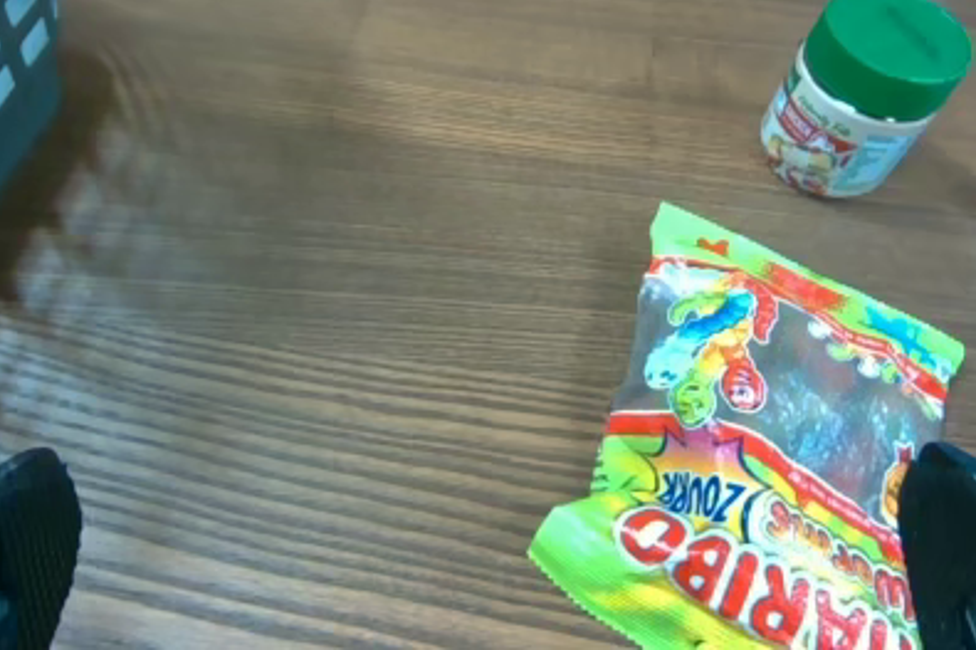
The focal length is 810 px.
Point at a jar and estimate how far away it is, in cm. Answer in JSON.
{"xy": [883, 58], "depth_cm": 33.9}
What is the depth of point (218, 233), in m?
0.351
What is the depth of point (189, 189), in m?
0.364
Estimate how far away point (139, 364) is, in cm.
31.2
